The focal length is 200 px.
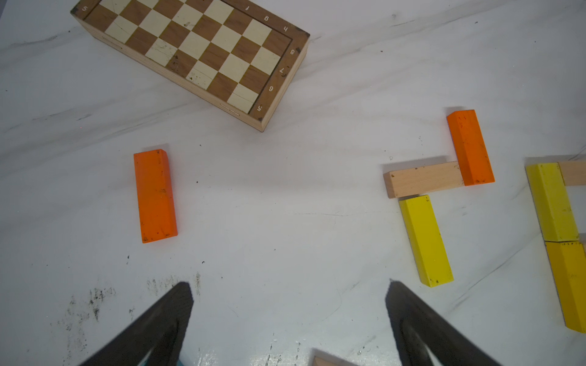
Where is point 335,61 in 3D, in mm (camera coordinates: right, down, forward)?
(60, -146, 275)

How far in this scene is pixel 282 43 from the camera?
0.238 m

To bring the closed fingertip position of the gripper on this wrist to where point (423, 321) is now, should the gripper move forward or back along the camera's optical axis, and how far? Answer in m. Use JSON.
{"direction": "back", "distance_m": 0.023}

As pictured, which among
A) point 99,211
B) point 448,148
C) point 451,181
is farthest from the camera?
point 448,148

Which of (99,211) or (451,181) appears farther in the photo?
(451,181)

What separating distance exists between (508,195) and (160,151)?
16.47 inches

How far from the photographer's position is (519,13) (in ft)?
1.036

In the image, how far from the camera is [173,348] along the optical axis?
3.24 inches

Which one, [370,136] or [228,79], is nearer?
[228,79]

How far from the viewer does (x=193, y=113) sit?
246 mm

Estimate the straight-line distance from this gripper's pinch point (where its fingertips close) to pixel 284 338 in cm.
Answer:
15.5

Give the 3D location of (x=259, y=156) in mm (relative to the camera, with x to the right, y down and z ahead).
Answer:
(-36, -24, 243)

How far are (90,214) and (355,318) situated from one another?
299mm

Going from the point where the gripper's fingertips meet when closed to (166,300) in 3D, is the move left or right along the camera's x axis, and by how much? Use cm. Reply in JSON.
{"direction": "left", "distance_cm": 4.8}

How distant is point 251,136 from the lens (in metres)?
0.246

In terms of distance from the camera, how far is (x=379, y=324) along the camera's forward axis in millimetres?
220

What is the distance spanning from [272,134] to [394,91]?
0.172m

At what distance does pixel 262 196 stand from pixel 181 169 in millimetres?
96

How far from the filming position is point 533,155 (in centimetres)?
27.2

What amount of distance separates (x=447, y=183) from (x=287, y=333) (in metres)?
0.238

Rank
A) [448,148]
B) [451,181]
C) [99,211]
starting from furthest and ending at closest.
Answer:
1. [448,148]
2. [451,181]
3. [99,211]

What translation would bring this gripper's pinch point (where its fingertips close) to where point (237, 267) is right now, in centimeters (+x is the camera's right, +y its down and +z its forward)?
(-5.6, 3.9, 12.4)

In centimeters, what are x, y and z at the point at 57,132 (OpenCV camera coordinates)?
(-26.0, -4.8, 22.9)

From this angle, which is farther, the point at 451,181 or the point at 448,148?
the point at 448,148

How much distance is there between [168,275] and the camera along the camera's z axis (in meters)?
0.213

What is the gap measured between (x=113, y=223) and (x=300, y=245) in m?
0.201

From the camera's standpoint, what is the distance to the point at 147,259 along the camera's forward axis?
0.702 ft
